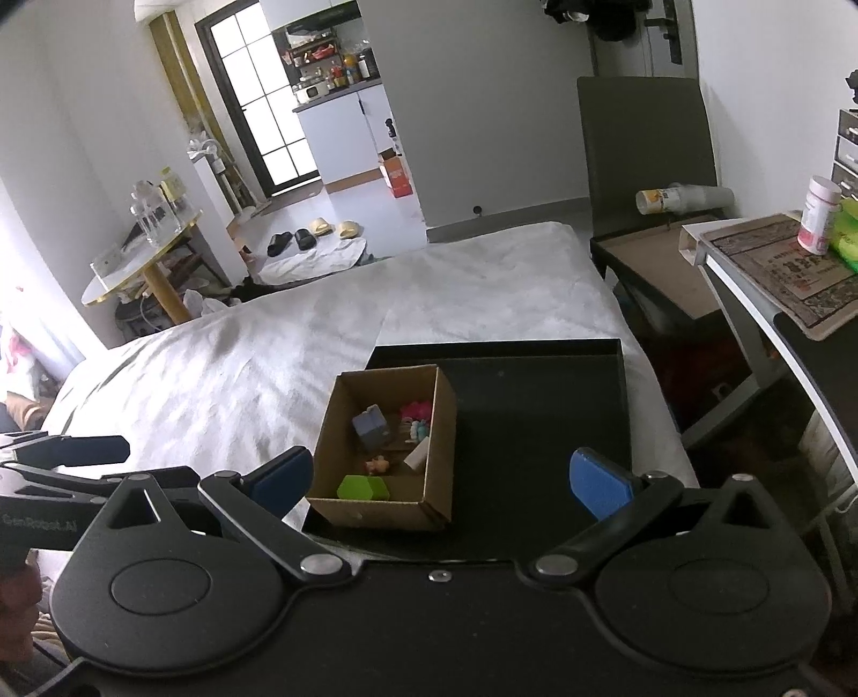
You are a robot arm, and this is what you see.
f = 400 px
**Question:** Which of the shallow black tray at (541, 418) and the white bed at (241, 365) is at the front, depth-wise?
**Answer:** The shallow black tray

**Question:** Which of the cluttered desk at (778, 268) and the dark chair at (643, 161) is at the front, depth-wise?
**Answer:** The cluttered desk

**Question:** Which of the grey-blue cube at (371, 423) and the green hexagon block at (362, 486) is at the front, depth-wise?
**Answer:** The green hexagon block

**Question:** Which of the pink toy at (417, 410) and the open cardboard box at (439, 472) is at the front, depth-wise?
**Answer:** The open cardboard box

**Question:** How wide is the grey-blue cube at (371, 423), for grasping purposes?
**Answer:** About 1.6 in

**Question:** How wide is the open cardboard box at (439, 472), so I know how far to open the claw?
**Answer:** About 6.4 in

